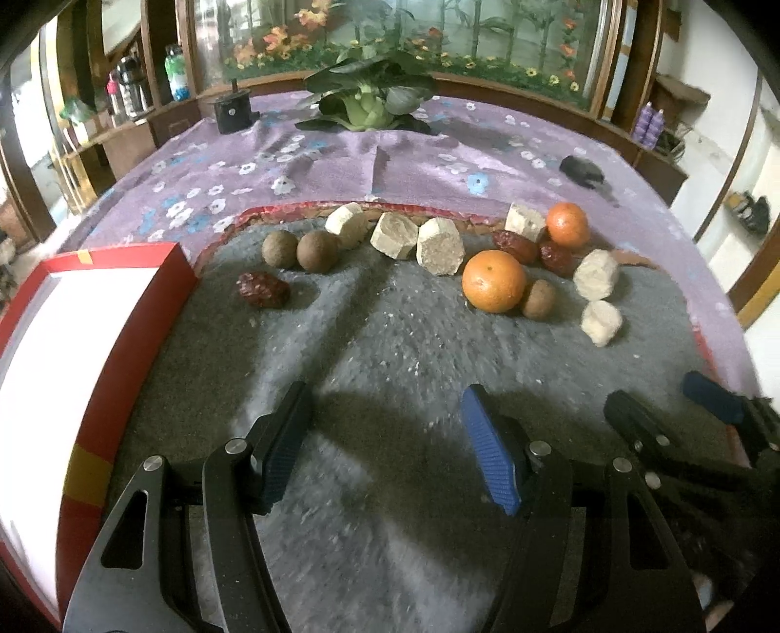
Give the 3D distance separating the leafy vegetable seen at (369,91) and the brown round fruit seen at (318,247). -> 25.2 centimeters
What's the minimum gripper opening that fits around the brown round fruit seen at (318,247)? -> 2.2 centimeters
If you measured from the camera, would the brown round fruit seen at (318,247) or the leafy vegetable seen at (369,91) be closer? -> The brown round fruit
